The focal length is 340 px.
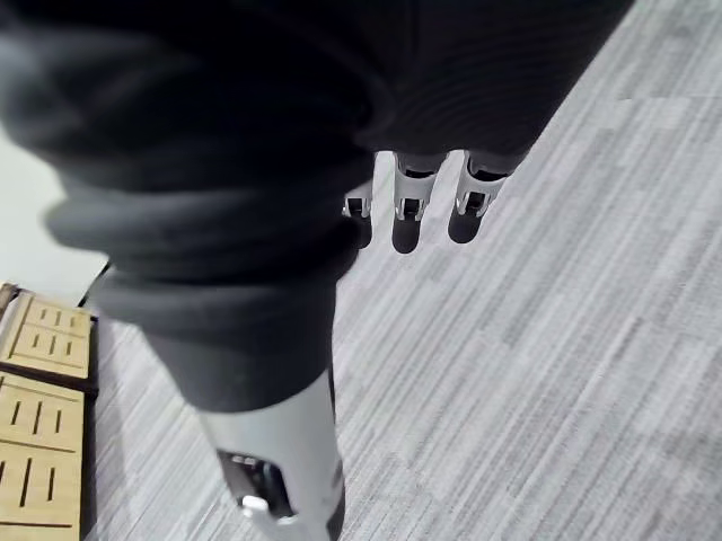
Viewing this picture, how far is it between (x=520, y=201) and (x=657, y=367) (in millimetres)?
366

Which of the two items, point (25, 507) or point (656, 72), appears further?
point (25, 507)

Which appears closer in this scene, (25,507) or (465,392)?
(465,392)

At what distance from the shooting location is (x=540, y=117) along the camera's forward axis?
69mm

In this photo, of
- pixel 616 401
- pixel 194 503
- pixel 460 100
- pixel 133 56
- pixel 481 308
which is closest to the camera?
pixel 133 56

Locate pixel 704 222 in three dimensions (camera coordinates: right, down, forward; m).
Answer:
(0.493, -0.086, 0.467)

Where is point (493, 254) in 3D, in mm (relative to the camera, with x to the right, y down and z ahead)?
(279, -58, 670)

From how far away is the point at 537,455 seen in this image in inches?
19.44

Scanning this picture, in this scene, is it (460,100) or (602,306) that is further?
(602,306)

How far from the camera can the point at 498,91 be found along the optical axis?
60 millimetres

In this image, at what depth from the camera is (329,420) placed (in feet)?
0.385

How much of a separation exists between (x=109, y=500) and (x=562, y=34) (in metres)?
1.857

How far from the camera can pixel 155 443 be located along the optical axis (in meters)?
1.307

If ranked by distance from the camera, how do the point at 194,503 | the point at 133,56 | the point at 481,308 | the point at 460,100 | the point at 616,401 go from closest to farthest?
the point at 133,56 → the point at 460,100 → the point at 616,401 → the point at 481,308 → the point at 194,503

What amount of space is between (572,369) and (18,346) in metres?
2.350

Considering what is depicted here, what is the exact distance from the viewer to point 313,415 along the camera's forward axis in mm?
108

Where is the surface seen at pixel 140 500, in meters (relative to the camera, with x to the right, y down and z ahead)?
(-0.750, 0.773, 1.206)

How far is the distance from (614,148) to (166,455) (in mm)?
1540

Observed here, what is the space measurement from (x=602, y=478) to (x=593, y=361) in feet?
0.500

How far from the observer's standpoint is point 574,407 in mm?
487

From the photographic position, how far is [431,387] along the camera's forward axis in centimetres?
64.5

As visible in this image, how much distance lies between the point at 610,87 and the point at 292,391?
0.845 meters

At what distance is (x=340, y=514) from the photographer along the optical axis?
13.7 cm
